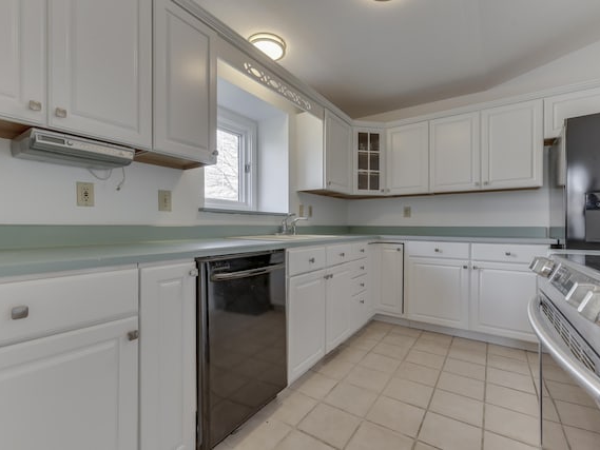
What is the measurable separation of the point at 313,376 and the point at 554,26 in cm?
294

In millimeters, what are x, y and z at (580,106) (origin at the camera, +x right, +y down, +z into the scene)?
(2128, -896, 2262)

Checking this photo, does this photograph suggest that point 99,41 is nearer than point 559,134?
Yes

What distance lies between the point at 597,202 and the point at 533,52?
139cm

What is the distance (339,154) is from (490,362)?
2073 millimetres

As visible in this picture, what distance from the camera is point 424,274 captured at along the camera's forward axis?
8.67ft

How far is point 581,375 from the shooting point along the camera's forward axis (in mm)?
571

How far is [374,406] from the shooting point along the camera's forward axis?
1591mm

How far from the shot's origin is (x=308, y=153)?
8.98 feet

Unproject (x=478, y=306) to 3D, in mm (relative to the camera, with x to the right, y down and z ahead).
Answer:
(1454, 662, 2430)

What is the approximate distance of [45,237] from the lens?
48.4 inches

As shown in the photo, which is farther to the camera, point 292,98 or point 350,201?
point 350,201

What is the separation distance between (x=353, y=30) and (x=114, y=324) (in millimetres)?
2214

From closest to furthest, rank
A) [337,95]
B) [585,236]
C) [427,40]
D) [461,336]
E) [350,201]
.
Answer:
[585,236] → [427,40] → [461,336] → [337,95] → [350,201]

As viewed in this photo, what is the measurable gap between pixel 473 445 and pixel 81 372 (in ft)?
5.14

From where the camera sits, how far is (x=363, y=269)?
256 centimetres

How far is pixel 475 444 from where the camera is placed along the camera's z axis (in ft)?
4.34

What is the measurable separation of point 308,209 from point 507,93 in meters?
2.17

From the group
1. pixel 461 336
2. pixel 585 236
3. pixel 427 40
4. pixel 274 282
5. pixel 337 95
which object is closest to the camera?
pixel 274 282

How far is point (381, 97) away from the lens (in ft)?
10.1

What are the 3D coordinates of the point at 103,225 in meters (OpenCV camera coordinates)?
(-0.93, 0.00, 1.40)

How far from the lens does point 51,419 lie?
795 millimetres
